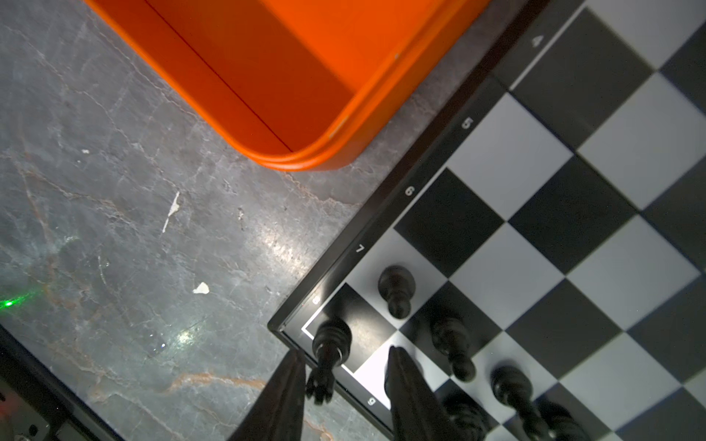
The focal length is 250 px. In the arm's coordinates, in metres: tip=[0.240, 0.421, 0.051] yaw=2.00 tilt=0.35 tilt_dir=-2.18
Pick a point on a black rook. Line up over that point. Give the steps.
Black rook: at (331, 340)
Spot straight below the gripper: (350, 327)
Gap right in the picture ≈ -0.008 m
Gap up in the picture ≈ -0.003 m
Picture right, in the arm's axes = (cos(yaw), sin(yaw)) = (cos(2.00), sin(2.00)) = (-0.416, 0.909)
Picture up, in the arm's axes = (-sin(yaw), cos(yaw)) = (-0.909, -0.416)
Move = gap right * picture right + gap up * picture up = -0.008 * (-0.416, 0.909) + (-0.003) * (-0.909, -0.416) = (0.006, -0.006) m
Goal = tip + move = (0.240, 0.421) + (0.006, -0.006) = (0.246, 0.415) m
Length of the move = sqrt(0.006^2 + (-0.006)^2) = 0.008 m
Lined up before moving (within 0.02 m)? 0.008 < 0.02, so yes
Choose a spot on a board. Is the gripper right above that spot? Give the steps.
Board: at (507, 153)
Spot straight below the gripper: (350, 327)
Gap right in the picture ≈ 0.060 m
Gap up in the picture ≈ 0.073 m
Picture right, in the arm's axes = (cos(yaw), sin(yaw)) = (cos(2.00), sin(2.00)) = (-0.416, 0.909)
Picture up, in the arm's axes = (-sin(yaw), cos(yaw)) = (-0.909, -0.416)
Move = gap right * picture right + gap up * picture up = 0.060 * (-0.416, 0.909) + 0.073 * (-0.909, -0.416) = (-0.091, 0.024) m
Goal = tip + move = (0.240, 0.421) + (-0.091, 0.024) = (0.149, 0.445) m
Length of the move = sqrt((-0.091)^2 + 0.024^2) = 0.094 m
Lined up (within 0.02 m)? 0.094 >= 0.02, so no
